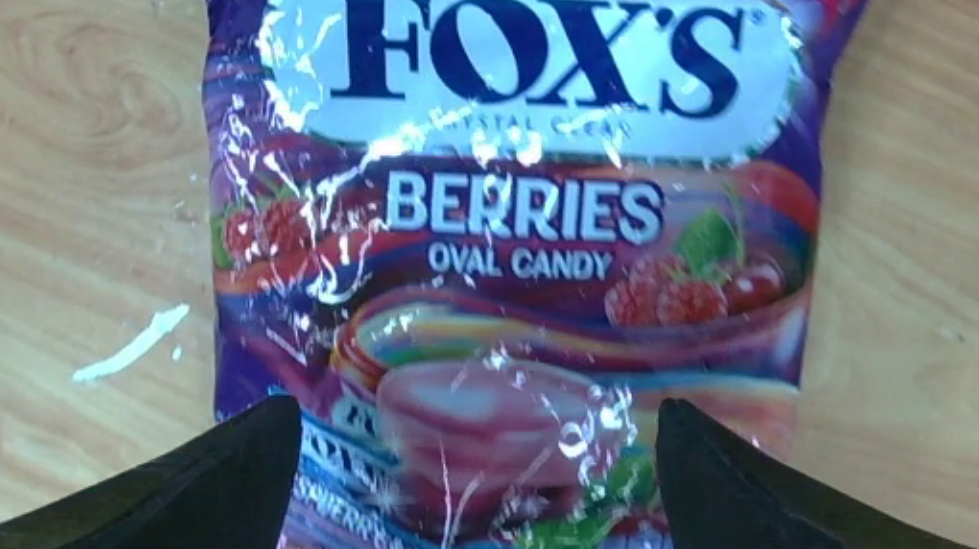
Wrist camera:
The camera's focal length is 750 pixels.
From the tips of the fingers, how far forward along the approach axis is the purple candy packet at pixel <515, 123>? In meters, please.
Around 0.036 meters to go.
